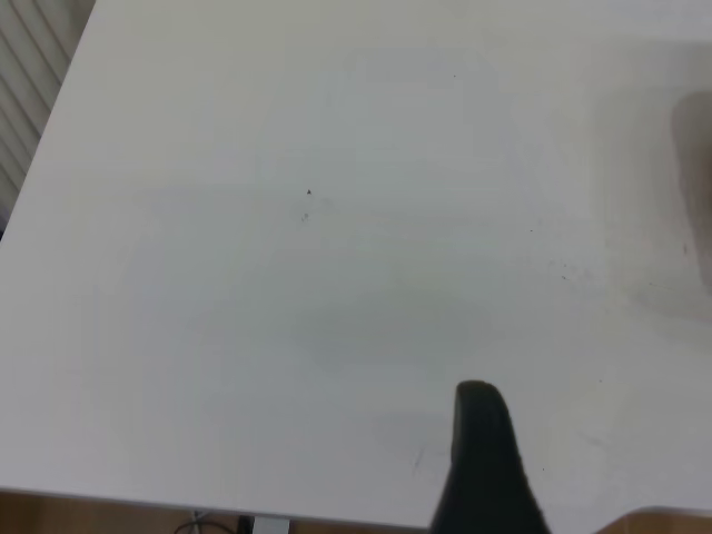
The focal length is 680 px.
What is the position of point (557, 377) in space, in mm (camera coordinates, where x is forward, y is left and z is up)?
(443, -126, -66)

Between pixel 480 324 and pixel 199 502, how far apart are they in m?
0.209

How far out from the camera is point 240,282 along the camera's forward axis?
47.2 cm

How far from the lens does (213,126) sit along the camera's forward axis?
1.754 ft

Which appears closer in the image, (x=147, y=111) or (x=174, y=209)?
(x=174, y=209)

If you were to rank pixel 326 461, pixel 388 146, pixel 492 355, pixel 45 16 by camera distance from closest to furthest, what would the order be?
pixel 326 461, pixel 492 355, pixel 388 146, pixel 45 16

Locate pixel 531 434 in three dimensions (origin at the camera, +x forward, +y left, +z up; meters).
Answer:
(0.425, -0.104, -0.099)

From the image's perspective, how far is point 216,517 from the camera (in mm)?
434

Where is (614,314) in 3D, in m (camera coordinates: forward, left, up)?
(0.465, -0.170, -0.027)

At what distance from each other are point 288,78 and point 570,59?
23.5 centimetres

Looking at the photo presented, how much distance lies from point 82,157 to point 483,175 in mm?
303

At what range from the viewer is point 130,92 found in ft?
1.802

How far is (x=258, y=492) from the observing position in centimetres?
40.7

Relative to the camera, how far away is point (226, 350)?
1.468ft

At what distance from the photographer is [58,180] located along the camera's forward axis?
510 mm

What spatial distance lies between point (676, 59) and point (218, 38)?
384 mm

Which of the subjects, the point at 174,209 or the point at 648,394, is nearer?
the point at 648,394

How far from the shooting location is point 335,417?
428mm

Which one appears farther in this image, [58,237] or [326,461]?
[58,237]

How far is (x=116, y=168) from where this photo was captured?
515mm

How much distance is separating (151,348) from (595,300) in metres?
0.300

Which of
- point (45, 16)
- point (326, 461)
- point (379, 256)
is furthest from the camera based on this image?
point (45, 16)

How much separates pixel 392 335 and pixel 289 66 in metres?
0.253
